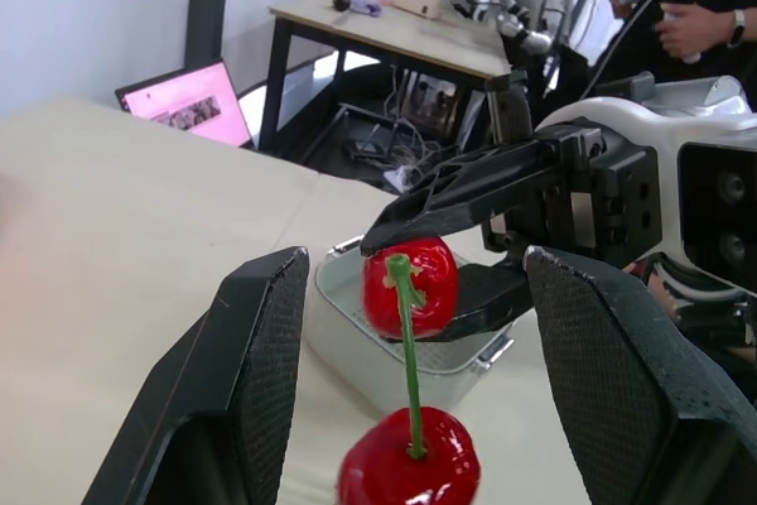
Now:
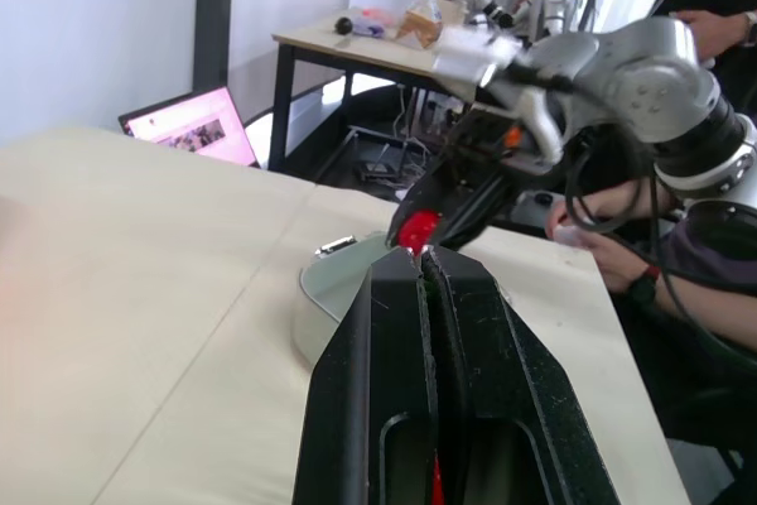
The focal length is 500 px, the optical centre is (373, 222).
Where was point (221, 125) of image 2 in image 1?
[217, 101]
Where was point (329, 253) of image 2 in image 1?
[343, 252]
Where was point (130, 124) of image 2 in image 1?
[127, 98]
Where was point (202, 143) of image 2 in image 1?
[197, 119]
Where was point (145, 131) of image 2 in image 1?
[142, 106]
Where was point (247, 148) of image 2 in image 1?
[242, 125]
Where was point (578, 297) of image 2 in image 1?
hidden
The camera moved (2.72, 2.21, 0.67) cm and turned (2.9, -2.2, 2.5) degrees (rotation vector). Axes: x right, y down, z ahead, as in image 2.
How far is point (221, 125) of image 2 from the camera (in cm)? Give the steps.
In image 1: (217, 101)
Lens distortion: small
Without the rotation = (217, 101) rotated by (-2.9, 2.2, -2.5) degrees = (235, 135)
Shift in x = 235 − 221 = 14 px
Pixels from centre = 235 − 373 = -138 px
Depth = (focal length × move right − pixels from centre × move ahead) / shift = (500 × 2.72 − (-138) × 0.67) / 14 = (1360 − (-92.46)) / 14 = 1452.46 / 14 = 103.7 cm
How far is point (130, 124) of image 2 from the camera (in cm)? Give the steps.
In image 1: (127, 98)
Lens distortion: small
Without the rotation = (127, 98) rotated by (-2.9, 2.2, -2.5) degrees = (148, 137)
Shift in x = 148 − 130 = 18 px
Pixels from centre = 148 − 373 = -225 px
Depth = (focal length × move right − pixels from centre × move ahead) / shift = (500 × 2.72 − (-225) × 0.67) / 18 = (1360 − (-150.75)) / 18 = 1510.75 / 18 = 83.9 cm
